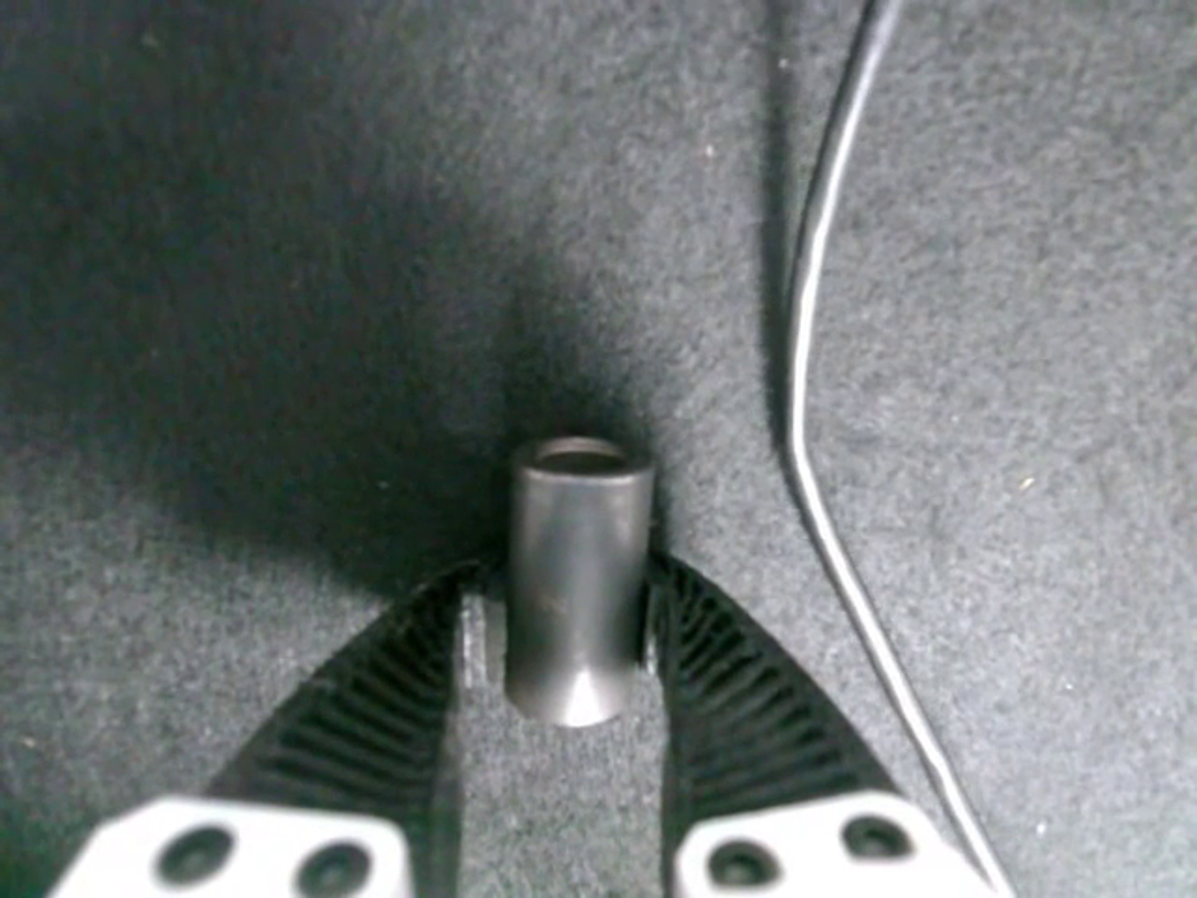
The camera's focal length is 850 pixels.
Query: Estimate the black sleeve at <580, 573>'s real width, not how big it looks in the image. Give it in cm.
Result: ~1.8 centimeters
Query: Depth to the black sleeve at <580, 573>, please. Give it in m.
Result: ~0.106 meters
